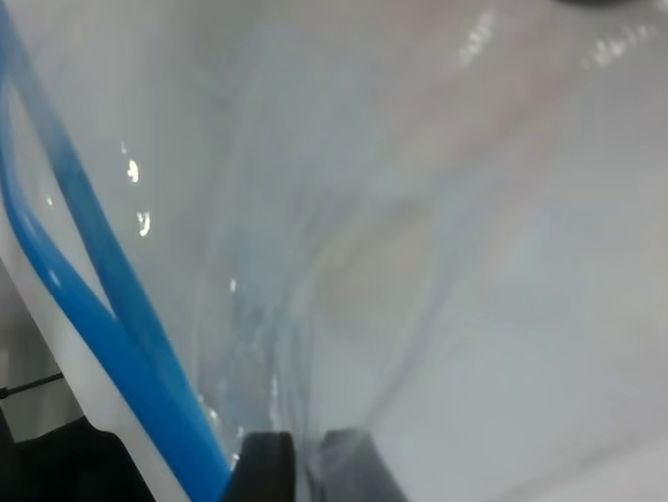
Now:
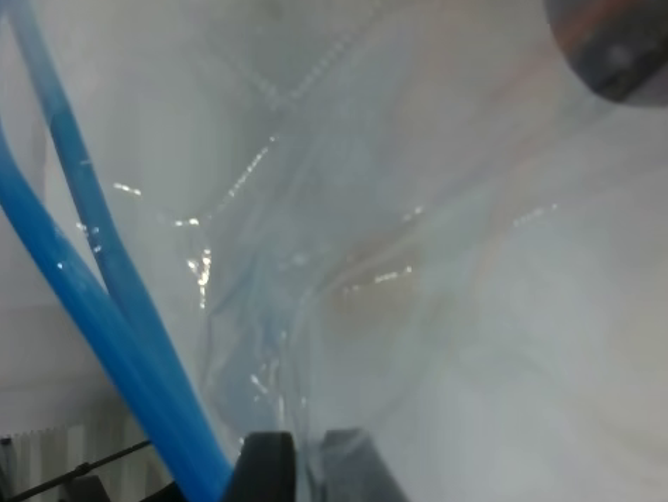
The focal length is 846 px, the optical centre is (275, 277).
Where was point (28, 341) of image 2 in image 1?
out of view
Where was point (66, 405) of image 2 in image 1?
out of view
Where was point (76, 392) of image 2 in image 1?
[1, 316]
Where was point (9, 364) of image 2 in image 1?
out of view
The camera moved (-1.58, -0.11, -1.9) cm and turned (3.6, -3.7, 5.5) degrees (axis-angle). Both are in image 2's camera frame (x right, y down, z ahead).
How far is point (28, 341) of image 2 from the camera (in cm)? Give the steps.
Same point in image 1: out of view, so can't triangulate
Estimated depth ≈ 172.3 cm
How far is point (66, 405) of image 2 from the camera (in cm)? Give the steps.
Same point in image 1: out of view, so can't triangulate
Estimated depth ≈ 186.6 cm
